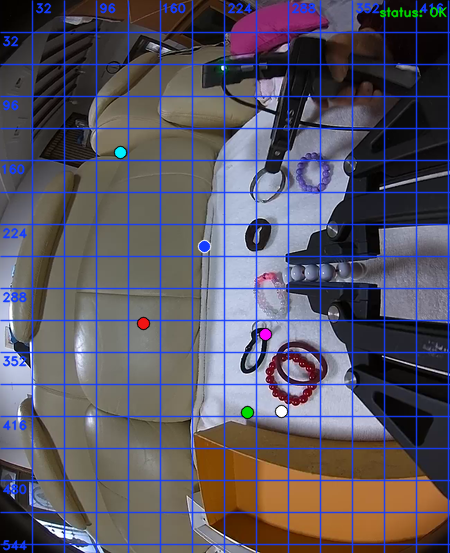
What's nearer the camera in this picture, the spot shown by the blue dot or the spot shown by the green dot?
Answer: the spot shown by the green dot
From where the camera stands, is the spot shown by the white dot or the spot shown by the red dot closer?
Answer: the spot shown by the white dot
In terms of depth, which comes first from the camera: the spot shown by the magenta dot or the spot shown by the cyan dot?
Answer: the spot shown by the magenta dot
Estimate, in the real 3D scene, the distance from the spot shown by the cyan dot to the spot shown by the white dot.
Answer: 31.5 inches
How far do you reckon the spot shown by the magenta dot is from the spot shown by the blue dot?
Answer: 8.4 inches
